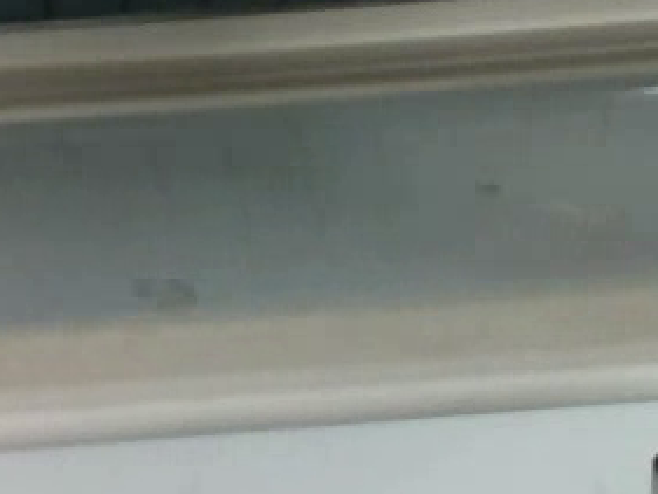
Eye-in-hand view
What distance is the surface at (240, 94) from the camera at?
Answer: Roughly 0.450 m
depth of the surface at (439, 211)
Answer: Roughly 0.419 m
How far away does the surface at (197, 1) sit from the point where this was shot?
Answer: Roughly 0.450 m
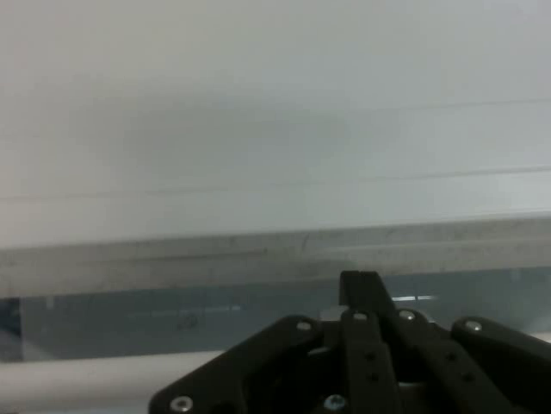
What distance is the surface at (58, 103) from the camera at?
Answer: Roughly 0.220 m
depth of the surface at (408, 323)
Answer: Roughly 0.137 m
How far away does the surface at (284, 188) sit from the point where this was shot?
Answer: Roughly 0.202 m
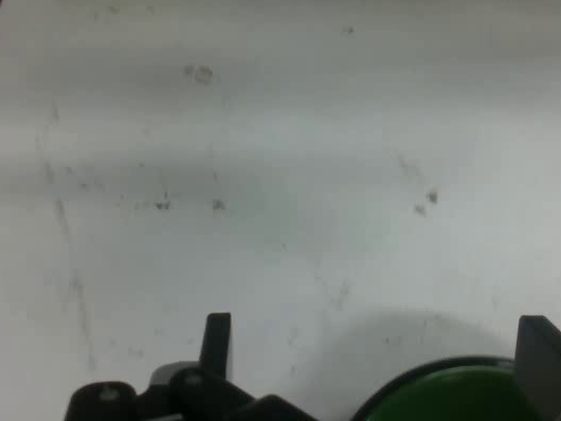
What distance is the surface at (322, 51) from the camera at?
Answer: Roughly 0.402 m
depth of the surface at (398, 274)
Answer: Roughly 0.342 m
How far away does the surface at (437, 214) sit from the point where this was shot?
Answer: Roughly 0.353 m
